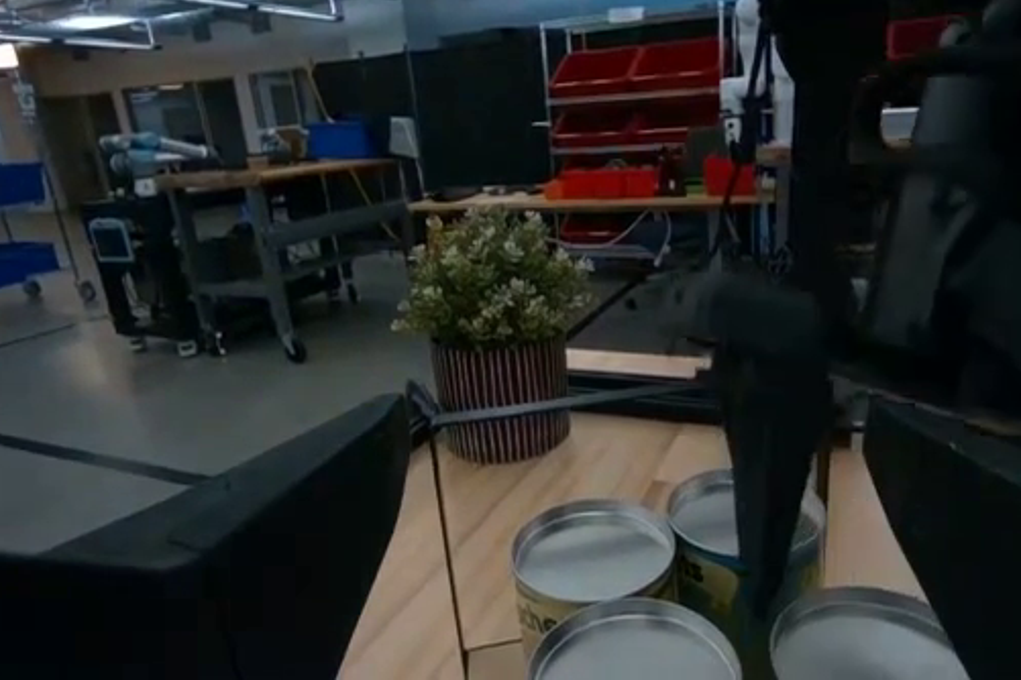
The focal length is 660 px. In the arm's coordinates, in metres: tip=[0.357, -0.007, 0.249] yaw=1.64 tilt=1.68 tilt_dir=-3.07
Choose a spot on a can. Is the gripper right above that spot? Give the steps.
Can: at (596, 546)
Where the gripper would land: below the picture
Gap right in the picture ≈ -0.012 m
Gap up in the picture ≈ 0.143 m
Picture right, in the arm's axes = (cos(yaw), sin(yaw)) = (cos(1.64), sin(1.64)) = (-0.069, 0.998)
Picture up, in the arm's axes = (-sin(yaw), cos(yaw)) = (-0.998, -0.069)
Move = gap right × picture right + gap up × picture up = -0.012 × (-0.069, 0.998) + 0.143 × (-0.998, -0.069) = (-0.142, -0.022) m
Goal = tip + move = (0.357, -0.007) + (-0.142, -0.022) = (0.215, -0.029) m
Distance to move = √((-0.142)² + (-0.022)²) = 0.144 m
Lined up (within 0.02 m)? 0.144 ≥ 0.02, so no
